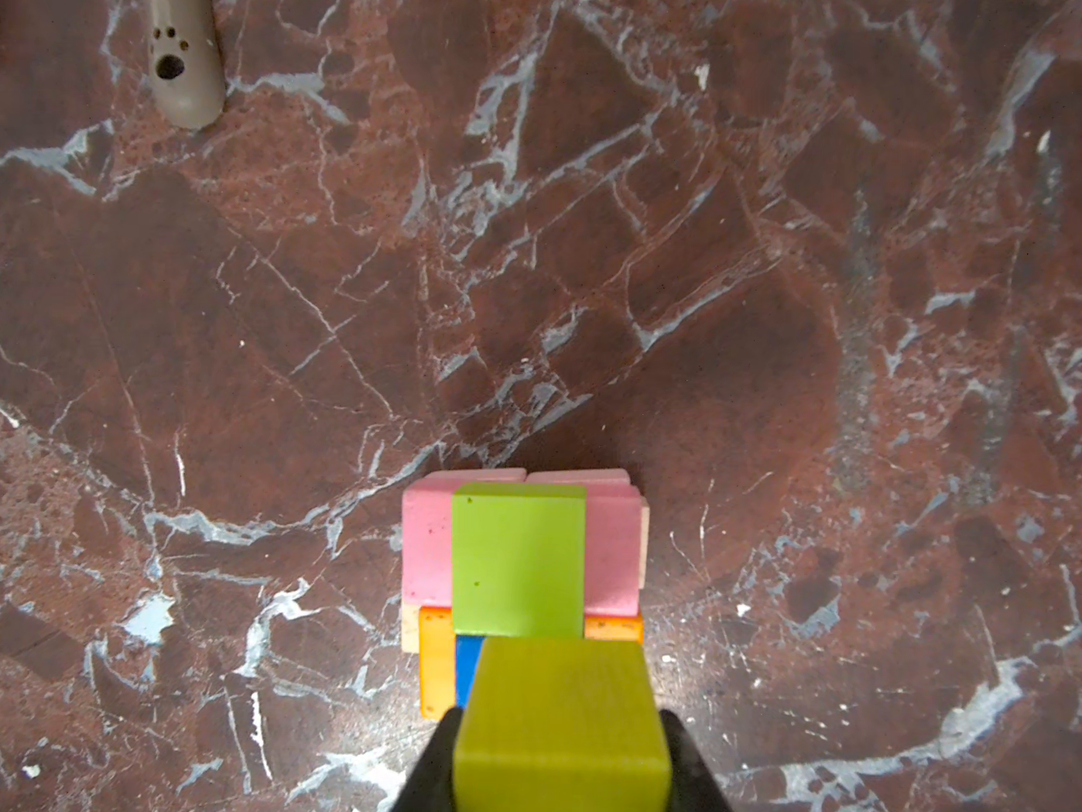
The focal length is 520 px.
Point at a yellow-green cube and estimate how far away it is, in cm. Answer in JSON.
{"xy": [559, 753], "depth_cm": 7.4}
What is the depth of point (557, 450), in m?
0.173
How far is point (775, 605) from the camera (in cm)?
17.5
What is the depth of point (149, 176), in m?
0.171
